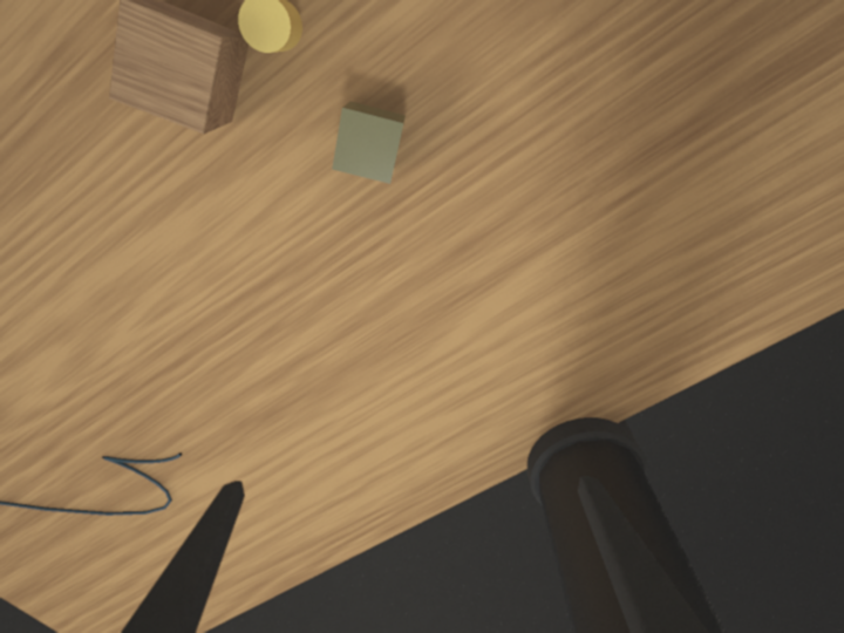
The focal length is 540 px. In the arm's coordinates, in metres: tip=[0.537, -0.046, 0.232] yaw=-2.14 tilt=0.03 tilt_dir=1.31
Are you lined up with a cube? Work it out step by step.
Cube: at (176, 65)
Spot straight below the gripper: (420, 184)
Gap right in the image ≈ -0.117 m
Gap up in the image ≈ 0.069 m
Image right, in the arm's axes = (cos(yaw), sin(yaw)) = (cos(-2.14), sin(-2.14)) = (-0.539, -0.842)
Image up, in the arm's axes = (-sin(yaw), cos(yaw)) = (0.842, -0.539)
Move = gap right × image right + gap up × image up = -0.117 × (-0.539, -0.842) + 0.069 × (0.842, -0.539) = (0.121, 0.061) m
New position = tip + move = (0.537, -0.046) + (0.121, 0.061) = (0.658, 0.015) m
Length of the move = √(0.121² + 0.061²) = 0.136 m
Lined up (within 0.02 m)? 0.136 ≥ 0.02, so no
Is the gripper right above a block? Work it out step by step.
Block: at (367, 142)
Spot straight below the gripper: (420, 184)
Gap right in the image ≈ -0.028 m
Gap up in the image ≈ 0.031 m
Image right, in the arm's axes = (cos(yaw), sin(yaw)) = (cos(-2.14), sin(-2.14)) = (-0.539, -0.842)
Image up, in the arm's axes = (-sin(yaw), cos(yaw)) = (0.842, -0.539)
Move = gap right × image right + gap up × image up = -0.028 × (-0.539, -0.842) + 0.031 × (0.842, -0.539) = (0.041, 0.007) m
New position = tip + move = (0.537, -0.046) + (0.041, 0.007) = (0.578, -0.039) m
Length of the move = √(0.041² + 0.007²) = 0.042 m
Lined up (within 0.02 m)? 0.042 ≥ 0.02, so no
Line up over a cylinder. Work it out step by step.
Cylinder: at (270, 25)
Spot straight below the gripper: (420, 184)
Gap right in the image ≈ -0.074 m
Gap up in the image ≈ 0.087 m
Image right, in the arm's axes = (cos(yaw), sin(yaw)) = (cos(-2.14), sin(-2.14)) = (-0.539, -0.842)
Image up, in the arm's axes = (-sin(yaw), cos(yaw)) = (0.842, -0.539)
Move = gap right × image right + gap up × image up = -0.074 × (-0.539, -0.842) + 0.087 × (0.842, -0.539) = (0.113, 0.015) m
New position = tip + move = (0.537, -0.046) + (0.113, 0.015) = (0.650, -0.031) m
Length of the move = √(0.113² + 0.015²) = 0.114 m
Already lined up (within 0.02 m)? 0.114 ≥ 0.02, so no
